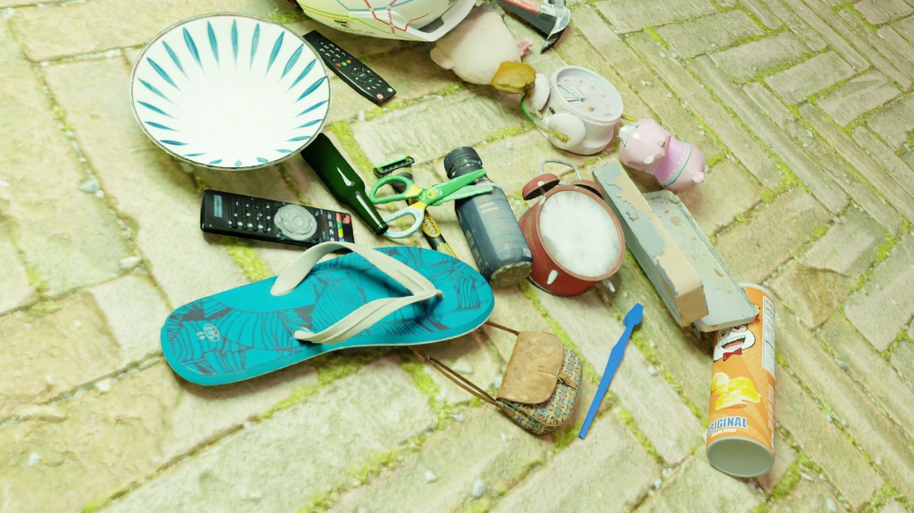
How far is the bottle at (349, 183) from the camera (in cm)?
77.0
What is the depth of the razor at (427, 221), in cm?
79.6
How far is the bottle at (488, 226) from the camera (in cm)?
80.8
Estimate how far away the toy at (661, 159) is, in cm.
95.2
